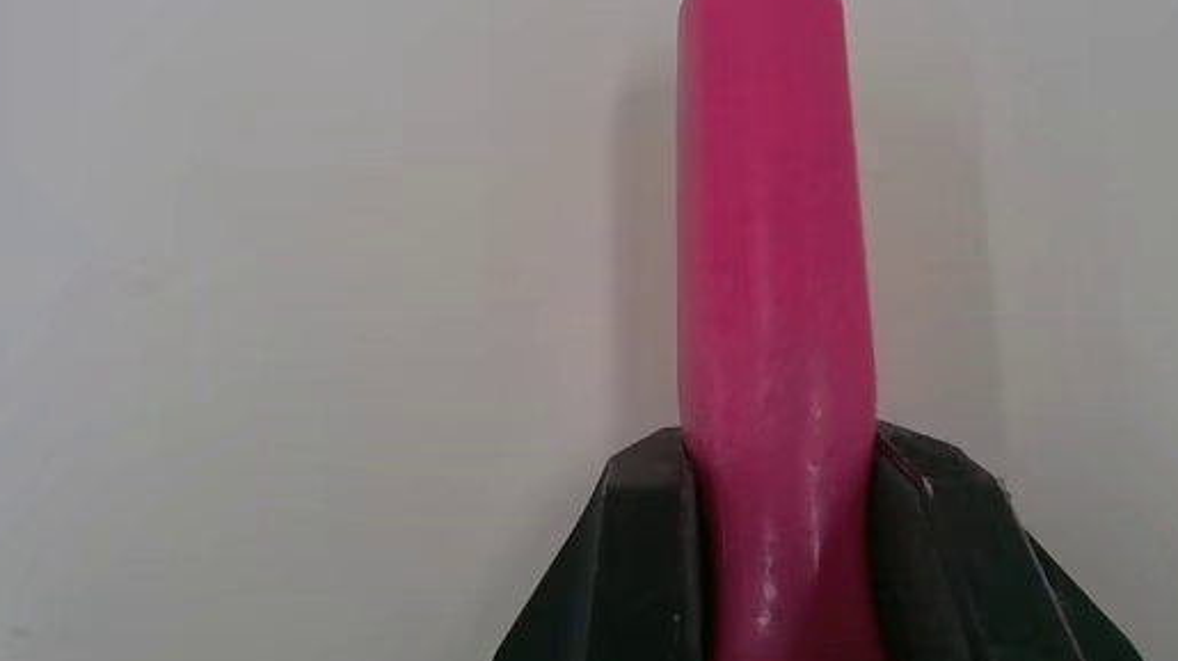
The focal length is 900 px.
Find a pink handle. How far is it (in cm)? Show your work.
Location: (774, 284)
Opposite edges: (681, 339), (871, 328)
Size in the image = √((871 - 681)² + (339 - 328)²) = 190 px
Real size ≈ 1.9 cm
Depth = focal length · real size / size in the image = 900 · 1.9 / 190 = 9.0 cm
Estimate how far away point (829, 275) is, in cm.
9.1
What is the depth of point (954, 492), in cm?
7.4
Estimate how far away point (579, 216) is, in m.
0.120
